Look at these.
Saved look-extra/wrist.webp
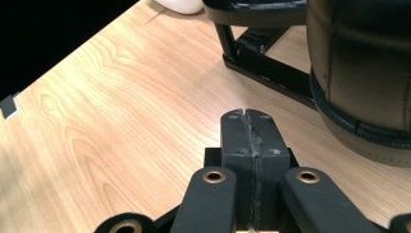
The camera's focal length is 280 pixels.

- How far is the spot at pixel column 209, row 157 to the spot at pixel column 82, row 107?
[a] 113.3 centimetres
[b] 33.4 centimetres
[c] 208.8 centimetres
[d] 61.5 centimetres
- b
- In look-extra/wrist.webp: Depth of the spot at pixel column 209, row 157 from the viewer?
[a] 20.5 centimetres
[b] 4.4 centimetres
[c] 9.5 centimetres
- c
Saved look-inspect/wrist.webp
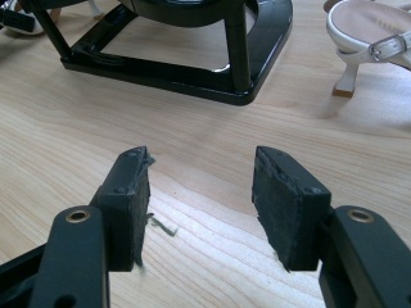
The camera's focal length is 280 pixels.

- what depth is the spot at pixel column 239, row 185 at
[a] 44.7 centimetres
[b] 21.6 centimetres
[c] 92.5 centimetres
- b
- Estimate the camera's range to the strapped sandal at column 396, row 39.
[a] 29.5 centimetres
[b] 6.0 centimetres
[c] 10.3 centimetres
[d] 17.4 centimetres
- d
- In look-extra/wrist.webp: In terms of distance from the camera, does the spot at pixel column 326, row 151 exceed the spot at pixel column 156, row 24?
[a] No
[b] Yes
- a
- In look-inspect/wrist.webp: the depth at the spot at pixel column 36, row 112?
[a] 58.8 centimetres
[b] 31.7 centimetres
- b
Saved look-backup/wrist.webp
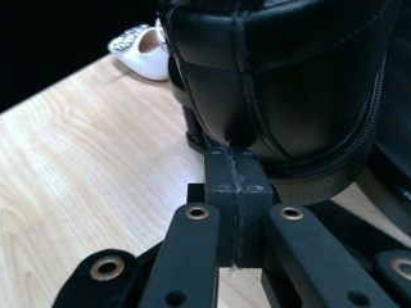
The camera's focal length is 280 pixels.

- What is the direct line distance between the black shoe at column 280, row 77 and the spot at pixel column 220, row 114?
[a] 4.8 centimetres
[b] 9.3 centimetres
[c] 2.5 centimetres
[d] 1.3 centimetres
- c
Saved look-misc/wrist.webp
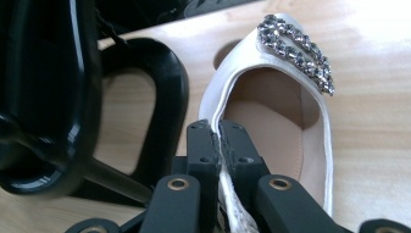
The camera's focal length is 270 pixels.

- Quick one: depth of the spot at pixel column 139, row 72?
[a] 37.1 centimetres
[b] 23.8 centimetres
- a
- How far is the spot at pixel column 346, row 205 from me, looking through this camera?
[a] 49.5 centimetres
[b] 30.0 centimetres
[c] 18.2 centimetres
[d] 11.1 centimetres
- c
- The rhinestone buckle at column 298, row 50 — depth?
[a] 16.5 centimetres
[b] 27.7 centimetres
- a
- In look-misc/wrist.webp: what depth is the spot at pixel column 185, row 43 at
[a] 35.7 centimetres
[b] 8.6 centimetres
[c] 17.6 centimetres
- a
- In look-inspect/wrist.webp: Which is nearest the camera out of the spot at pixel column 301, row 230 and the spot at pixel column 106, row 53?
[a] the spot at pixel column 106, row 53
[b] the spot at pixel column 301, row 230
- b
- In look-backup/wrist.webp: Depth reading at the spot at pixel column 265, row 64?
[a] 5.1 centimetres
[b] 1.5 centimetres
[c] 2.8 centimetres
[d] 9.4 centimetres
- d
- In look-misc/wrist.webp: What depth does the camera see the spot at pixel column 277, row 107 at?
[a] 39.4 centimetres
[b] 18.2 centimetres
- b
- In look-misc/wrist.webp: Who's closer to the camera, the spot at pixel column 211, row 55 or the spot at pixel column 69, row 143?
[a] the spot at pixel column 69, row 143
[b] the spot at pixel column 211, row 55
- a
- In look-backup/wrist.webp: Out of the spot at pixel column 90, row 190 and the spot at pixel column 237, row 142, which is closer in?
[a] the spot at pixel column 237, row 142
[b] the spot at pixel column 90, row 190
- a
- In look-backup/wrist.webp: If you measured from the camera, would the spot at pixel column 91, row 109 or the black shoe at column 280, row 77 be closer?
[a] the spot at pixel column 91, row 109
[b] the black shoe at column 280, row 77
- b
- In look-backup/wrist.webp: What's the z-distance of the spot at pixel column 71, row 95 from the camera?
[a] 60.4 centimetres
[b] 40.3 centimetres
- b
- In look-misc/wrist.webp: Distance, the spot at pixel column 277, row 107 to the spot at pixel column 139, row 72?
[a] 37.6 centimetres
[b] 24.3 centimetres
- b
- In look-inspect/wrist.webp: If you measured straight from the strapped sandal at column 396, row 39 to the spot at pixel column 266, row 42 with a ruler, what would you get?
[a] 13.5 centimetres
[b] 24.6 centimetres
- a
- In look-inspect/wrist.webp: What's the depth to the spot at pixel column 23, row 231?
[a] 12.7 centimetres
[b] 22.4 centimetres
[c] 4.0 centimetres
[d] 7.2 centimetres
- b
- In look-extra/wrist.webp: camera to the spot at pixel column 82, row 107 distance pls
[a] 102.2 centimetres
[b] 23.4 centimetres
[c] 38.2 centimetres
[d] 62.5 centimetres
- c
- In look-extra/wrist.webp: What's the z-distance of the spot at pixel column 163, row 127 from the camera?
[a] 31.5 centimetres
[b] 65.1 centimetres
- a
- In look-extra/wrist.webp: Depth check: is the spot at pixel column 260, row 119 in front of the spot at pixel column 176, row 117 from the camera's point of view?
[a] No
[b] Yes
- b
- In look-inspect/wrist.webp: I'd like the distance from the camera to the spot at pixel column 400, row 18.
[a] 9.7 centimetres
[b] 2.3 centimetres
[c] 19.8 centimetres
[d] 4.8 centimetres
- c
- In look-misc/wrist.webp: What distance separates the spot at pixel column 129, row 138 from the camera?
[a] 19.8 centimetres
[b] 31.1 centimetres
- b
